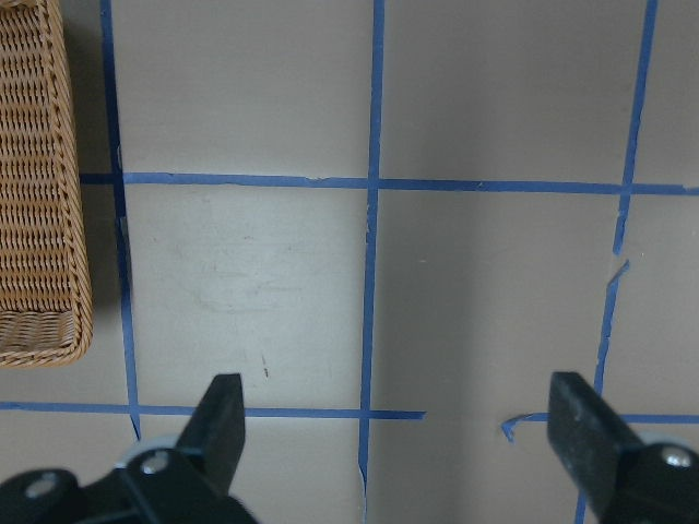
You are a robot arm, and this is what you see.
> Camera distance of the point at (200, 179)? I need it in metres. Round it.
0.47
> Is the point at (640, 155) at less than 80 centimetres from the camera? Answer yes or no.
Yes
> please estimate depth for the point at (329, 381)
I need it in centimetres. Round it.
52
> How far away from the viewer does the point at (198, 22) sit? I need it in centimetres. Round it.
44
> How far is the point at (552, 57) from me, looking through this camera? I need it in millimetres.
452
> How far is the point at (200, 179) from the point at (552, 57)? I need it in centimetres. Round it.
34
